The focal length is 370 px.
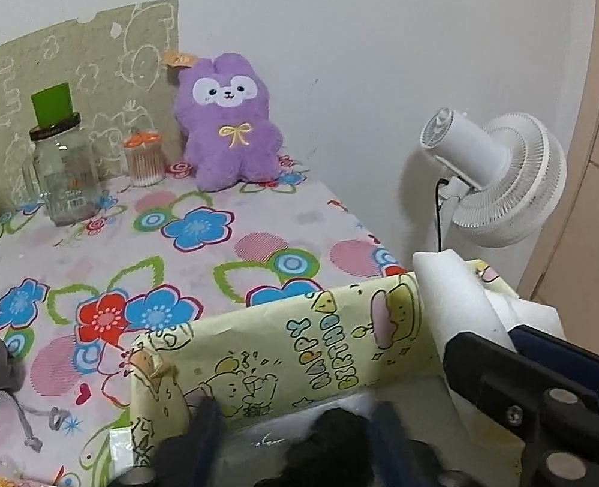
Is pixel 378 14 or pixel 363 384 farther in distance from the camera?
pixel 378 14

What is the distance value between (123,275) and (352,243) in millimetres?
235

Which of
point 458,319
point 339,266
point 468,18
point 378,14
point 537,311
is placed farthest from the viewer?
point 468,18

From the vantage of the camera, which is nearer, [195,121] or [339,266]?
[339,266]

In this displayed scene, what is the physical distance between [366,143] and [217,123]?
34.6cm

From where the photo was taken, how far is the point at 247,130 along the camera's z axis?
47.8 cm

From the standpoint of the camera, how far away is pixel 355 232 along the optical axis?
0.40 metres

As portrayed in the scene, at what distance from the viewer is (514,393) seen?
0.07 m

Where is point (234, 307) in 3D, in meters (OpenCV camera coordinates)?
(-0.054, 0.053, 0.301)

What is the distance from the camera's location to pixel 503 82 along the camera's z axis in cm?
73.8

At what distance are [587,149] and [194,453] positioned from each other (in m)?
1.18

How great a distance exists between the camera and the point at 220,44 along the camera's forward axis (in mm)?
519

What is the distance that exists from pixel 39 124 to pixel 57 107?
0.03m

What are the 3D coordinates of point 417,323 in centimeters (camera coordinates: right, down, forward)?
(6.6, 4.3, 19.5)

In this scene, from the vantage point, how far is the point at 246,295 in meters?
0.31

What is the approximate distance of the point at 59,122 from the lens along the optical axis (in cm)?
36.7

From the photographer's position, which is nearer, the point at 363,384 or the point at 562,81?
the point at 363,384

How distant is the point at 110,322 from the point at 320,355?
203mm

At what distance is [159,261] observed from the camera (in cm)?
35.6

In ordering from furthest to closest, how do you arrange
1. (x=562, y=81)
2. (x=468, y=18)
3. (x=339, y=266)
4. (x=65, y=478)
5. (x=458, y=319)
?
1. (x=562, y=81)
2. (x=468, y=18)
3. (x=339, y=266)
4. (x=65, y=478)
5. (x=458, y=319)

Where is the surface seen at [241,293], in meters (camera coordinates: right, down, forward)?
(-0.050, 0.043, 0.316)

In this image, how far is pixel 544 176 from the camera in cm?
51.6

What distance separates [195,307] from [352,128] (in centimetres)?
51.2
